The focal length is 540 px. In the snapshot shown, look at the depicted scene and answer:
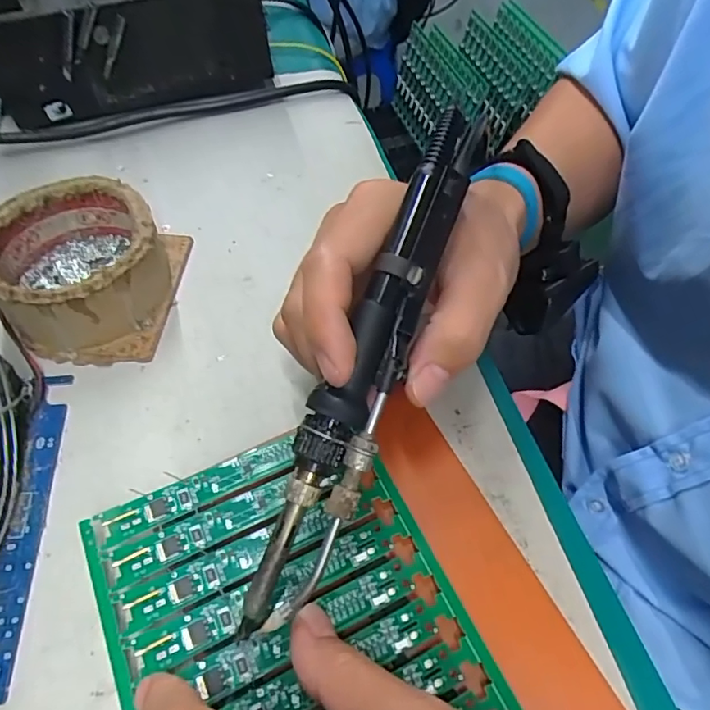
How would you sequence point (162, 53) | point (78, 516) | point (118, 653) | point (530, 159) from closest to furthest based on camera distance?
1. point (118, 653)
2. point (78, 516)
3. point (530, 159)
4. point (162, 53)

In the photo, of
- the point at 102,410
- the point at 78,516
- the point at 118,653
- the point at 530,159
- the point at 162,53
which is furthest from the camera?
the point at 162,53

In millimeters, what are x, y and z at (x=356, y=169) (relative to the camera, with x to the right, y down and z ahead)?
(1, -122, 356)

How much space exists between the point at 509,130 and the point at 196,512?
685 mm

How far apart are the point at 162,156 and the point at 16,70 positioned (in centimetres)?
9.7

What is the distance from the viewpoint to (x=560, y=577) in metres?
0.22

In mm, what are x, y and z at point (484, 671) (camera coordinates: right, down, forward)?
(46, 114, 194)

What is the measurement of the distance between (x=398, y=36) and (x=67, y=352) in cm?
101.3

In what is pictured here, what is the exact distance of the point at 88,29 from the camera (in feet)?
1.05

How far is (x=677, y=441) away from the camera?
0.32m

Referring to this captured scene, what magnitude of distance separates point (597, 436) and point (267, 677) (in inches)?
11.43

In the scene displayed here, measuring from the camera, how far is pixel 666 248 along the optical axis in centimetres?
29.9

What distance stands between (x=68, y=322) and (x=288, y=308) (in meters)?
0.11

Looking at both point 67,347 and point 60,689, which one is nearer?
point 60,689

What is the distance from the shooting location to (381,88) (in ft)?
3.55

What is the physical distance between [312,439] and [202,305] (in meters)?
0.13

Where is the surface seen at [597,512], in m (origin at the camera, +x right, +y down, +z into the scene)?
(0.174, 0.112, 0.387)

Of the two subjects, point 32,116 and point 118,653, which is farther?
point 32,116

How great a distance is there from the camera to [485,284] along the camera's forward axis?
0.21m

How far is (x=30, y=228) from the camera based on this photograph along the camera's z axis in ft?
0.95

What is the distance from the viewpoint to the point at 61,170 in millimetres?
354

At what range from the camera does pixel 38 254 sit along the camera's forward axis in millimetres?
301
